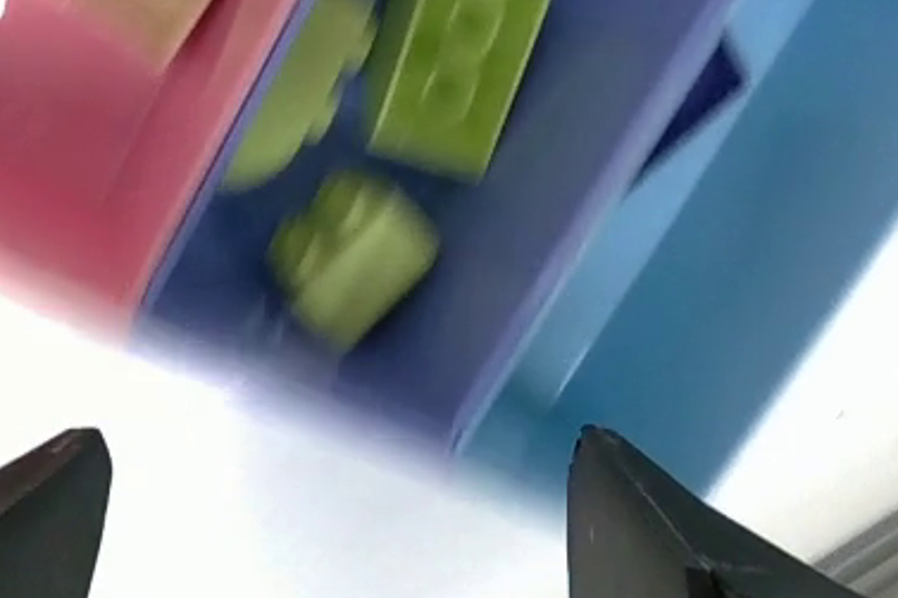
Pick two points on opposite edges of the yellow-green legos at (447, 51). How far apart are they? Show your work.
True size ≈ 3.5 cm
Edges: (382, 26), (520, 80)
Size in the image = √((520 − 382)² + (80 − 26)²) = 148 px
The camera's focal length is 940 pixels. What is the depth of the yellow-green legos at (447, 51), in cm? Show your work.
Distance = focal length × true size / size in the image = 940 × 3.5 / 148 = 22.2 cm
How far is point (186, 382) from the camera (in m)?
0.258
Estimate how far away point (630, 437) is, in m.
0.261
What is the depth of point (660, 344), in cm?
26.6
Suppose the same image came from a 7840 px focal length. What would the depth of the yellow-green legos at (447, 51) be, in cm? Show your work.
Distance = focal length × true size / size in the image = 7840 × 3.5 / 148 = 185.4 cm
